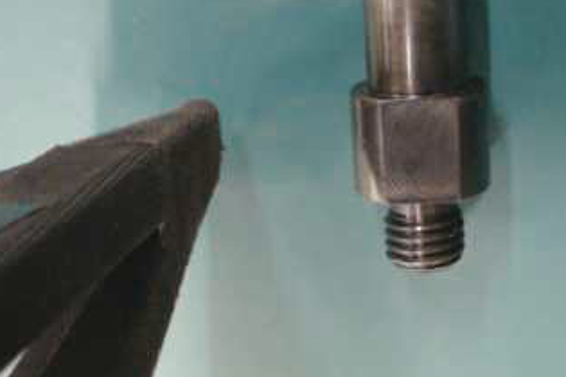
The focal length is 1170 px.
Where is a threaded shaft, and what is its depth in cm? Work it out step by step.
Pixel: (423, 232)
Edge pixels: (387, 237), (462, 237)
Size in the image = 462 − 387 = 75 px
Real size ≈ 1.1 cm
Distance = focal length × real size / size in the image = 1170 × 1.1 / 75 = 17.2 cm
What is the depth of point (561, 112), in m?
0.179
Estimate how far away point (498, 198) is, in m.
0.182
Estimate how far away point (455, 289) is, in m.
0.186
